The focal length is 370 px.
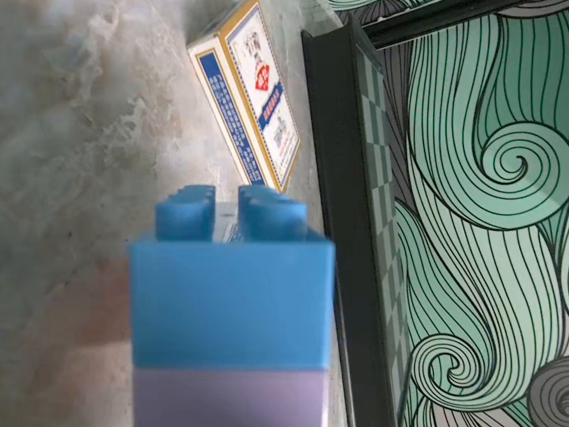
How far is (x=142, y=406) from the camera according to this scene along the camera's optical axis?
61 mm

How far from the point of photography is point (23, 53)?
0.311ft

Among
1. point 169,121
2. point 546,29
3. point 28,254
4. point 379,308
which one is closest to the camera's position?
point 28,254

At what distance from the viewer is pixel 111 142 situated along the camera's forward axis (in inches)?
4.79

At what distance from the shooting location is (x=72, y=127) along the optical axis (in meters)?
0.107

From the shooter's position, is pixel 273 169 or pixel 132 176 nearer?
pixel 132 176

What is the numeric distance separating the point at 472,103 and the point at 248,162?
1.654 ft

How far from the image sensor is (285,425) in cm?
6.7

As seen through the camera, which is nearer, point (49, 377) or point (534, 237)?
point (49, 377)

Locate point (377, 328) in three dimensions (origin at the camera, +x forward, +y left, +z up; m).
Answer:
(0.349, -0.079, -0.097)

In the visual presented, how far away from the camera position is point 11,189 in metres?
0.088

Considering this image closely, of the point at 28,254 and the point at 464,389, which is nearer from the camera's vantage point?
the point at 28,254

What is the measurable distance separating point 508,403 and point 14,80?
0.718m

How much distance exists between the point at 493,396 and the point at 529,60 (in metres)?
0.454

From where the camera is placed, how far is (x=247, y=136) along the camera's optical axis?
0.192 meters

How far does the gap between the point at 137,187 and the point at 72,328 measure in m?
0.052

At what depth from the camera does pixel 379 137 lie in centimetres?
41.7

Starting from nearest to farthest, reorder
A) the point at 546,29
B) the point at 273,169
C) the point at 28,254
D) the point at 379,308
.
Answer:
the point at 28,254 < the point at 273,169 < the point at 379,308 < the point at 546,29

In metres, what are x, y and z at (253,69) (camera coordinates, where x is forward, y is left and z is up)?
(0.194, 0.018, 0.070)

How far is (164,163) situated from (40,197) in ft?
0.186

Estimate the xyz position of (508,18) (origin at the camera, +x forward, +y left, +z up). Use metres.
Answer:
(0.578, -0.298, 0.249)

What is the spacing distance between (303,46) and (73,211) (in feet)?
0.909

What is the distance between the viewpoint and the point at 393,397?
1.166ft
